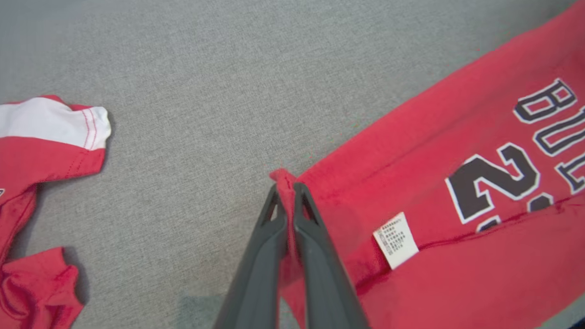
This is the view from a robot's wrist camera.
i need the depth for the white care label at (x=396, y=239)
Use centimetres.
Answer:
15.9
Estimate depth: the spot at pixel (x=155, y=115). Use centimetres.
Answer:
18.9
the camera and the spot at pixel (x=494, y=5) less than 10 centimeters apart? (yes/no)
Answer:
No.
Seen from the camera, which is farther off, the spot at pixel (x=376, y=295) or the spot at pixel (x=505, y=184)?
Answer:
spot at pixel (x=505, y=184)
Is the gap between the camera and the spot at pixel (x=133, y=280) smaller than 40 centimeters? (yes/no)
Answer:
Yes.
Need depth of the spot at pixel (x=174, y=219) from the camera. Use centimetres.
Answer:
16.8
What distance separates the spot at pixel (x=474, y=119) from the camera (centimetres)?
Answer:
18.2
